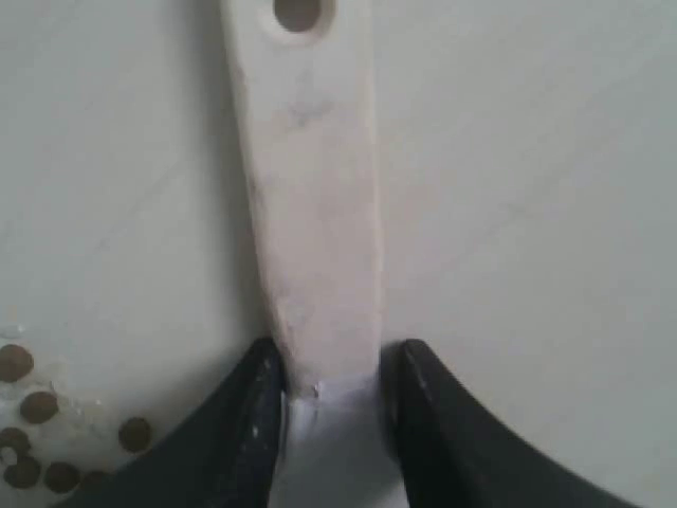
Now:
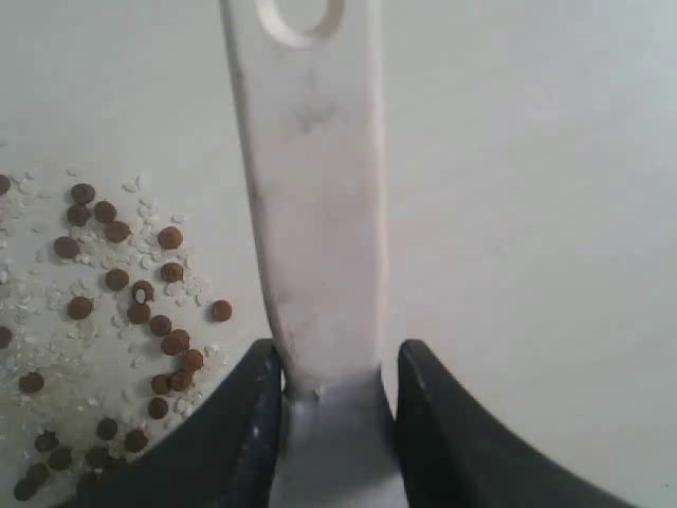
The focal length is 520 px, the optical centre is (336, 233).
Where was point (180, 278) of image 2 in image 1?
[54, 412]
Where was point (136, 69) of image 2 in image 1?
out of view
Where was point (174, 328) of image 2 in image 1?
[80, 474]
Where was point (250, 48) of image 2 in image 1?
moved
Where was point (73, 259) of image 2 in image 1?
out of view
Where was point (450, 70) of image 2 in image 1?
out of view
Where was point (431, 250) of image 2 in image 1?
[412, 251]
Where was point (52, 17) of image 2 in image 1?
out of view
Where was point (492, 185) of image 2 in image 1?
[481, 116]
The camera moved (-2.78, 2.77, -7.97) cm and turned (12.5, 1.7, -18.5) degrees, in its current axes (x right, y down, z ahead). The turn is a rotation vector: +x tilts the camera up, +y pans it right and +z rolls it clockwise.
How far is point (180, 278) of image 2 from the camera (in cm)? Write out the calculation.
Match in image 1: (54, 412)
Lens distortion: small
Corrected for the turn = (54, 412) rotated by (-12.5, -1.7, 18.5) degrees = (-58, 436)
Parallax in x = -58 - 180 = -238 px
Pixels from centre = -58 - 336 = -394 px
Depth = (focal length * move right - pixels from centre * move ahead) / parallax = (520 * (-2.78) - (-394) * (-7.97)) / (-238) = (-1445.6 - 3140.18) / (-238) = -4585.78 / (-238) = 19.3 cm
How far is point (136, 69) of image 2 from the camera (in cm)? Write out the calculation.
Match in image 1: out of view, so can't triangulate
Estimated depth: about 18.8 cm
